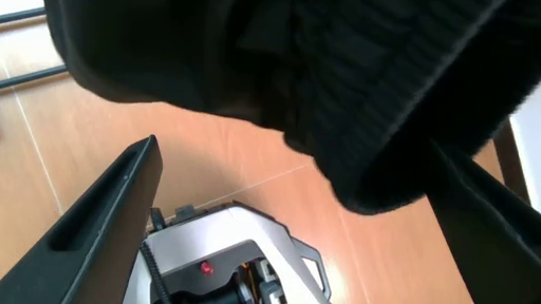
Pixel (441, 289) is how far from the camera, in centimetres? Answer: 140.2 centimetres.
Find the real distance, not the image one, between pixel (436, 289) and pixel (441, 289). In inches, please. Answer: 0.9 inches.
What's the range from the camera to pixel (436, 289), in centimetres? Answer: 139.3 centimetres.
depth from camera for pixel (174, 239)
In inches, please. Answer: 31.3 inches.
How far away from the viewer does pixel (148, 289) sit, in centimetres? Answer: 77.4 centimetres.
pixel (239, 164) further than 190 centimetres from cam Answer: No.
